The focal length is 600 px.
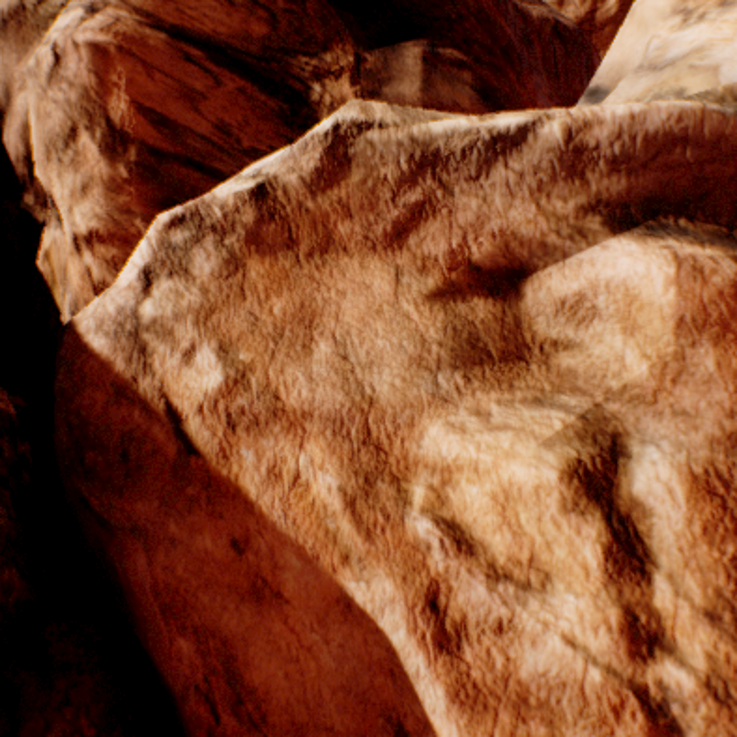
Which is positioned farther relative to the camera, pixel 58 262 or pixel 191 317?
pixel 58 262

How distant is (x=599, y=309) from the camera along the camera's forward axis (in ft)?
14.6

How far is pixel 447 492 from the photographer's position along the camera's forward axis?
4716 mm

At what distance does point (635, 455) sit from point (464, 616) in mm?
1681

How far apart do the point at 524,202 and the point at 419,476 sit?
2.30m

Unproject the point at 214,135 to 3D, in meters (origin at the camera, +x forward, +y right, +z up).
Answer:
(7.92, -2.12, 3.20)

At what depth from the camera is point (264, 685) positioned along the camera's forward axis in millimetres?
4842

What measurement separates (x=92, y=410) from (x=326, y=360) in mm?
2062

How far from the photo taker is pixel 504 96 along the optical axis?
10042 millimetres

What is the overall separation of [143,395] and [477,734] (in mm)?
3641

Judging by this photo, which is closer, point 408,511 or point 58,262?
point 408,511

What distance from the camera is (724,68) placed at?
4655 millimetres

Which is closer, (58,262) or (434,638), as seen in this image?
(434,638)

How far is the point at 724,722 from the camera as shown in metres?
4.13

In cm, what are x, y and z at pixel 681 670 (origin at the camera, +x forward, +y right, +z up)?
(418, 206, -197)

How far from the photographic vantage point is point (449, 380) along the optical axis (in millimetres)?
4917

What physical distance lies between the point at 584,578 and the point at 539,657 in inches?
24.7

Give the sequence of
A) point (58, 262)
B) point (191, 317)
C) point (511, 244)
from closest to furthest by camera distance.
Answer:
point (511, 244)
point (191, 317)
point (58, 262)

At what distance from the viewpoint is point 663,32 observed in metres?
5.52

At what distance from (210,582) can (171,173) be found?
5107mm

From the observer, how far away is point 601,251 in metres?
4.52

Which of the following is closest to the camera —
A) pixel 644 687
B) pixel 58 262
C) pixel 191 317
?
pixel 644 687

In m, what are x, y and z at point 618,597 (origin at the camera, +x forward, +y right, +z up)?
(4.30, 1.71, -1.55)
